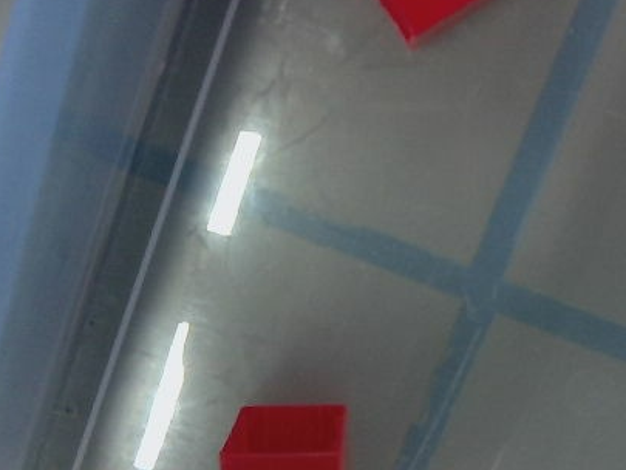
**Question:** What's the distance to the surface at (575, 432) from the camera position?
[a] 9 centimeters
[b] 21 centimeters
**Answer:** b

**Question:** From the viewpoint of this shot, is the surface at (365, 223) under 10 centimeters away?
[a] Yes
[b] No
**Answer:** b

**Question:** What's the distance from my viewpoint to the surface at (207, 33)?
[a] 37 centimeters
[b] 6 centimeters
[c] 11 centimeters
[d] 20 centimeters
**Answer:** d

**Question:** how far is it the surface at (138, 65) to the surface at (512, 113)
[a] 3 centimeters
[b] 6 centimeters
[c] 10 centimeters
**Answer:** c

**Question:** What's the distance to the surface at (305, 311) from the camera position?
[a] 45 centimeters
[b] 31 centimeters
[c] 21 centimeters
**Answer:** c

